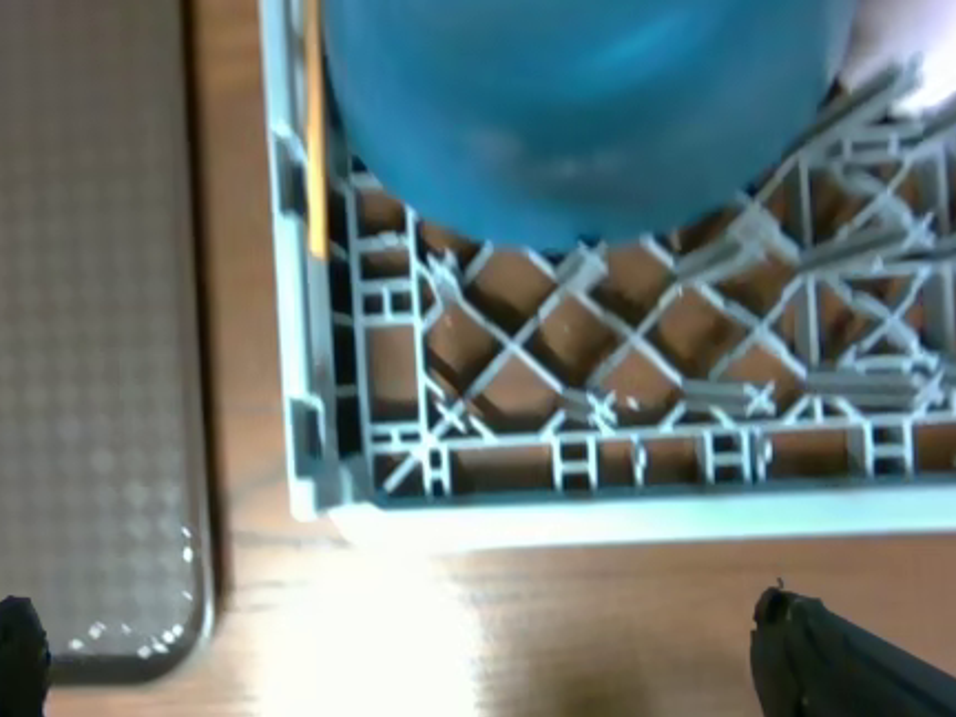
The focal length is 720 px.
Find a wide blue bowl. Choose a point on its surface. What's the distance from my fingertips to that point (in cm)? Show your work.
Where the fingertips would meet: pixel (383, 659), depth: about 9.5 cm
Wide blue bowl: pixel (560, 122), depth: about 23.5 cm
Ahead = object depth - fingertip depth = 23.5 - 9.5 = 14.0 cm
Right of the fingertips: about 5.8 cm
Down from the fingertips: about -12.4 cm
Total distance = sqrt(ahead^2 + right^2 + down^2) = sqrt(14.0^2 + 5.8^2 + (-12.4)^2) = 19.6 cm
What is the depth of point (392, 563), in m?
0.355
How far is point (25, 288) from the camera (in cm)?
37.6
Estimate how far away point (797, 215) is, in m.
0.315
